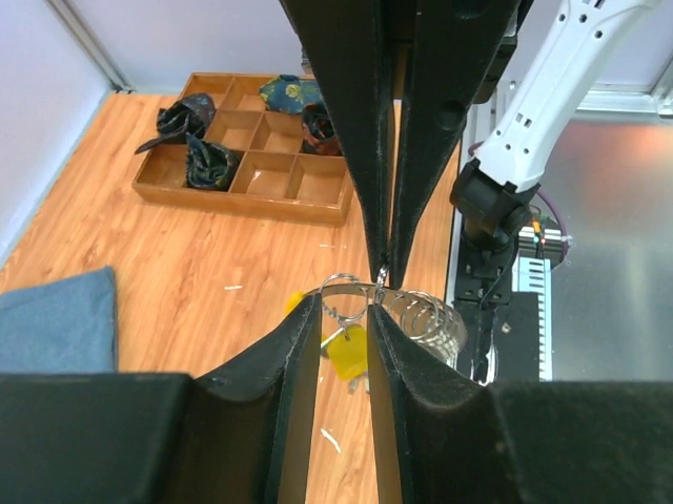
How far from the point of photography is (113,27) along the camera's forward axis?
2.502ft

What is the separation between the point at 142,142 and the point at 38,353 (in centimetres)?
40.2

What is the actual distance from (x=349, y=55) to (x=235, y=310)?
51.5 cm

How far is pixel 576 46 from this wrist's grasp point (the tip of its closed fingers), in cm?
34.8

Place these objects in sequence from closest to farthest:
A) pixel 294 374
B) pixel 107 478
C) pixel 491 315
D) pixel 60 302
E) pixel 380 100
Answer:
1. pixel 107 478
2. pixel 294 374
3. pixel 380 100
4. pixel 491 315
5. pixel 60 302

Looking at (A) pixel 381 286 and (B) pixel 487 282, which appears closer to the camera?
(A) pixel 381 286

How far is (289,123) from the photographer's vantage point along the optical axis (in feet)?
2.238

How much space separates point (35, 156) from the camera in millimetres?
730

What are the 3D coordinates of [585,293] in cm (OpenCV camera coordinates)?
(30.9, 4.8, 52.0)

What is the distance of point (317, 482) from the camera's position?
1.520ft

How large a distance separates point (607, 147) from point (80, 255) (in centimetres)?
84.5

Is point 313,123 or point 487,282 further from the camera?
point 313,123

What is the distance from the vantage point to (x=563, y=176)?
23.84 inches

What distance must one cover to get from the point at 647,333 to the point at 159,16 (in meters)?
0.897

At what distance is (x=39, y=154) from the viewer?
0.736 m

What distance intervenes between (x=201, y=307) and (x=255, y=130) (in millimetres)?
297

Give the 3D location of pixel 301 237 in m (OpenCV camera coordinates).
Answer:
(-0.062, -0.027, 0.617)

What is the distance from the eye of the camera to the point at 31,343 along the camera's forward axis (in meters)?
0.576

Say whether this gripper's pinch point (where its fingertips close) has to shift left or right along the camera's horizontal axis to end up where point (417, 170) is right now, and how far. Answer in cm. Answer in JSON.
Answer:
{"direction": "right", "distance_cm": 2.4}

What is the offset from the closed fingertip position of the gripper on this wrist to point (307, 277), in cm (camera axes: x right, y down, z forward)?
(-5.0, 1.3, 43.5)

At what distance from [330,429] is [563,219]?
0.422 metres

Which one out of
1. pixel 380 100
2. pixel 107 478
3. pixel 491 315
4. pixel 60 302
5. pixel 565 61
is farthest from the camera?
pixel 60 302

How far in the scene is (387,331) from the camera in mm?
110

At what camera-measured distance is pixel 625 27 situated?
33.2 cm

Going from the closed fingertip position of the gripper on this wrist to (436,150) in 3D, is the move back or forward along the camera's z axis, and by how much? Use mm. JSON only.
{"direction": "back", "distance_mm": 26}

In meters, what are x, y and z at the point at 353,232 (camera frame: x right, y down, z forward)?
(0.016, -0.034, 0.606)

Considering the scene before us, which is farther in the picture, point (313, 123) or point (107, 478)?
point (313, 123)
